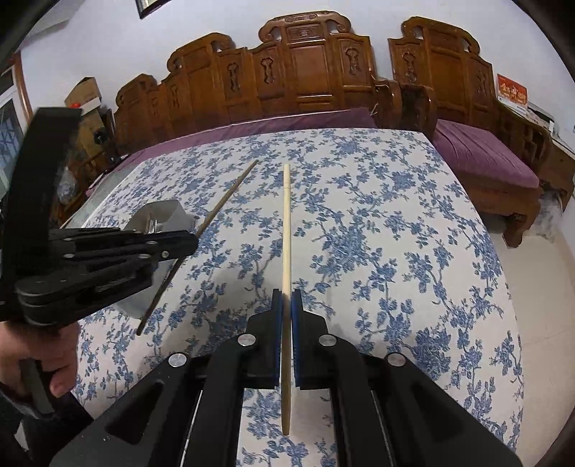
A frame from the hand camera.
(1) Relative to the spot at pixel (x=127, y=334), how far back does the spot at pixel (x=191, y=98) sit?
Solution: 911mm
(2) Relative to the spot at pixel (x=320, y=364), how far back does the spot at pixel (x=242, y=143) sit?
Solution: 544mm
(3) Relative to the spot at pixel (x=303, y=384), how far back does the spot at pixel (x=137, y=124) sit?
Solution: 1266mm
